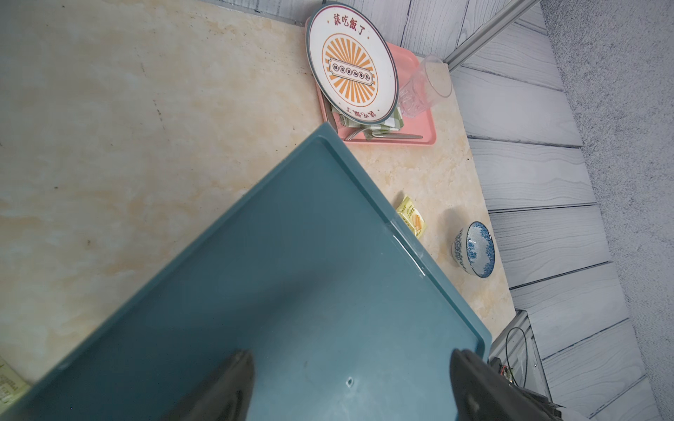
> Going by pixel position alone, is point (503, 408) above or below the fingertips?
In the photo, point (503, 408) is below the fingertips.
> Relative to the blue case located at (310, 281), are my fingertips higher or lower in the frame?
In the frame, the fingertips appear lower than the blue case located at (310, 281).
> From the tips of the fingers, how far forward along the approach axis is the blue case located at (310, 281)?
The blue case located at (310, 281) is 2.8 cm ahead.
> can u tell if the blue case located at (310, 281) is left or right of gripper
That's left.
